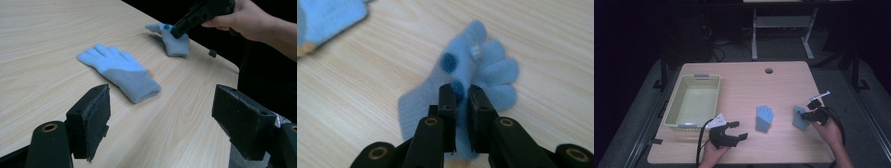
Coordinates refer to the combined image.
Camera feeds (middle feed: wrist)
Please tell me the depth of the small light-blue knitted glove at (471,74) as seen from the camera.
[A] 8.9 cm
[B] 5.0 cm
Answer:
A
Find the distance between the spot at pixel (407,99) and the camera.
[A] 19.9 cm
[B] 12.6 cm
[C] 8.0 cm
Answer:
B
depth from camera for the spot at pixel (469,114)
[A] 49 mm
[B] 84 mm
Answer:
B
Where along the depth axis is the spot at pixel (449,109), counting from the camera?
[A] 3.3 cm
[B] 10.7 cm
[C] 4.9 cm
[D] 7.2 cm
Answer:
D
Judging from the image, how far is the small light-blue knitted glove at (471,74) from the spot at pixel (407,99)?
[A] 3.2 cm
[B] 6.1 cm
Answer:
B
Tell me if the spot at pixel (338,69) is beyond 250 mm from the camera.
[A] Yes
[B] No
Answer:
B
